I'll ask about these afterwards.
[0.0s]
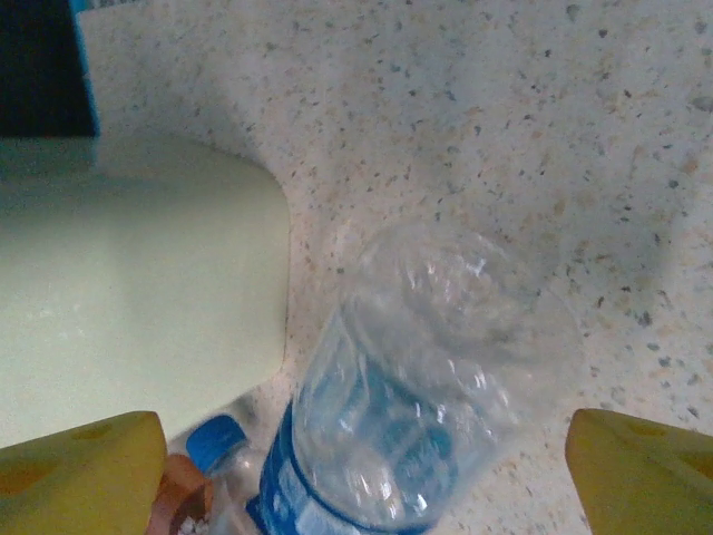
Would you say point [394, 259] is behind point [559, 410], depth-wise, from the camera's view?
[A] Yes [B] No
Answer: A
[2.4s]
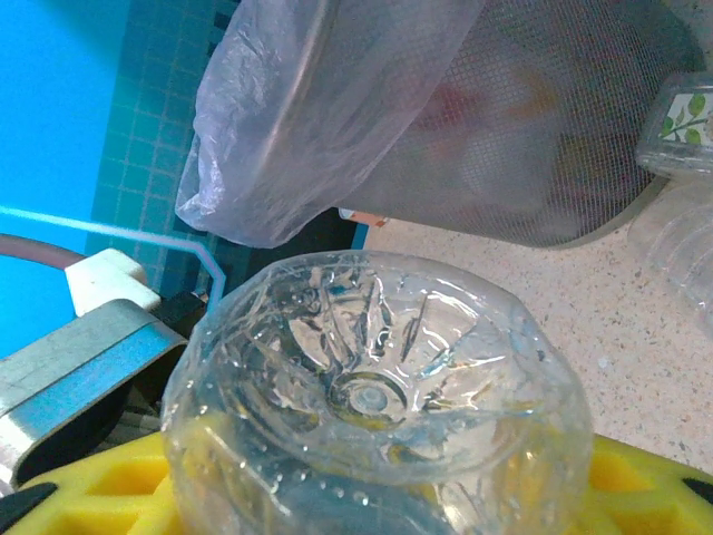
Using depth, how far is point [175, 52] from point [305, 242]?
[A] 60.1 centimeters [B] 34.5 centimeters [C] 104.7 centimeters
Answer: B
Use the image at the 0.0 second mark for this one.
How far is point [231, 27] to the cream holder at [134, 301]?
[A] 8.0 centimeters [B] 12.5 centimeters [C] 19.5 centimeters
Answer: B
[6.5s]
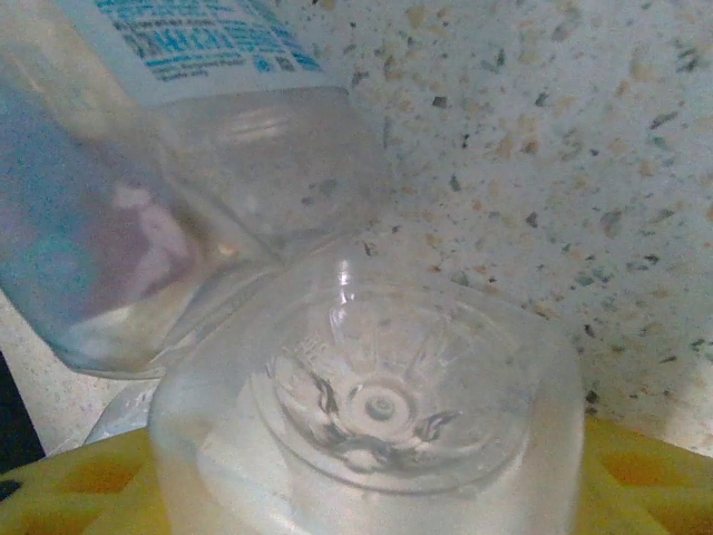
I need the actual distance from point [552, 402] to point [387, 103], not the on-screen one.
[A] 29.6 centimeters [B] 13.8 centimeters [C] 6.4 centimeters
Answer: C
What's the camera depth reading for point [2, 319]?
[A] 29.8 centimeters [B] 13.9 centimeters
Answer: A
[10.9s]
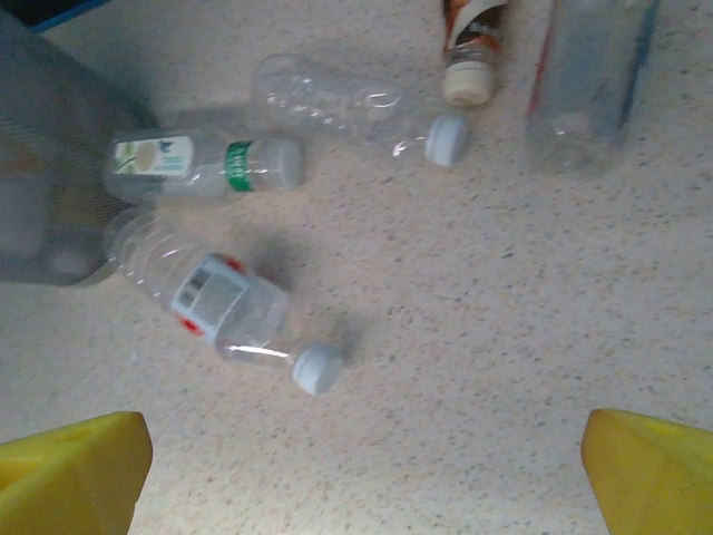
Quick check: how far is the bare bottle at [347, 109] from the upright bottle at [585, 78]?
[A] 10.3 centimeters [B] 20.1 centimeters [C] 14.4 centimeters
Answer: C
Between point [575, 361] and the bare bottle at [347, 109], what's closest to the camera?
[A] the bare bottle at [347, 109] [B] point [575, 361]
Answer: B
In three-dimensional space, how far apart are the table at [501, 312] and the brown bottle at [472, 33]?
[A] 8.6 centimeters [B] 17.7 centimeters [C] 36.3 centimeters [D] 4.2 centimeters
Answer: B
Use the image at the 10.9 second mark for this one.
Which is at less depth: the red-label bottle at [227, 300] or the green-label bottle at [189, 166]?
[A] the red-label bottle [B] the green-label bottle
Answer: A
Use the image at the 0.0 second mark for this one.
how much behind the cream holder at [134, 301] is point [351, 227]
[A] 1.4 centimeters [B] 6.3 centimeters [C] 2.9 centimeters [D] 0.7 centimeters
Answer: C
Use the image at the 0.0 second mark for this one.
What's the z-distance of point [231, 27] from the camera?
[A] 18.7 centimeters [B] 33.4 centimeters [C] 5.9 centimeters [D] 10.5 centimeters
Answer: A
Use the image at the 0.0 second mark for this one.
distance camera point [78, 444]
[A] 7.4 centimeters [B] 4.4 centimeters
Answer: A
